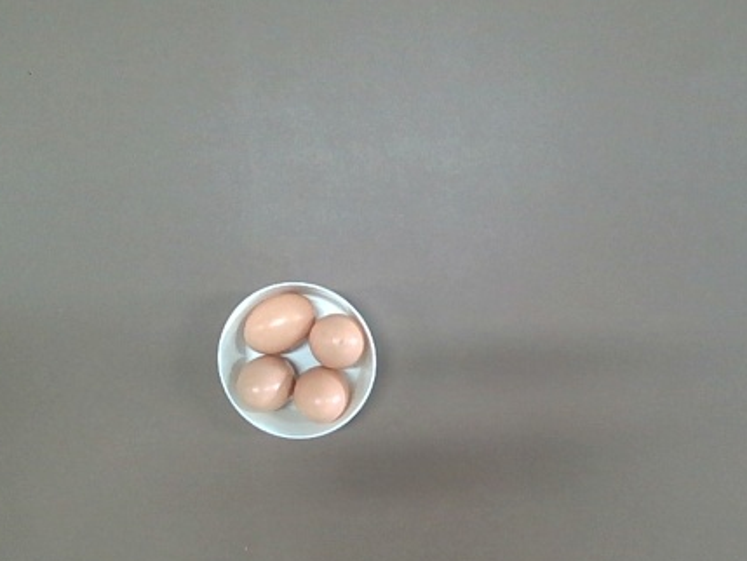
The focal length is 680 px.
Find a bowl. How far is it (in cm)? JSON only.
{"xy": [284, 422], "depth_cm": 52.0}
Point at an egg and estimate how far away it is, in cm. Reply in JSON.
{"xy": [281, 321], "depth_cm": 50.6}
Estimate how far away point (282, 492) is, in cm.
57.2
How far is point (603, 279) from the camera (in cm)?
53.6
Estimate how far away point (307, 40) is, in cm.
50.9
